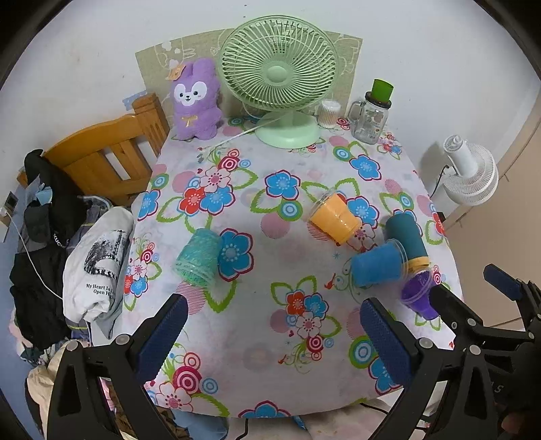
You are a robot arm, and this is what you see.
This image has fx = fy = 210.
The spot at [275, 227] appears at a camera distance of 37.9 cm.
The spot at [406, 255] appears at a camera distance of 27.6 cm.
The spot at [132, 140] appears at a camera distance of 52.3 cm.
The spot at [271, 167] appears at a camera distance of 45.0 cm.
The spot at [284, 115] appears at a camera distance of 45.3 cm.
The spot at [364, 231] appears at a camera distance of 37.7 cm.
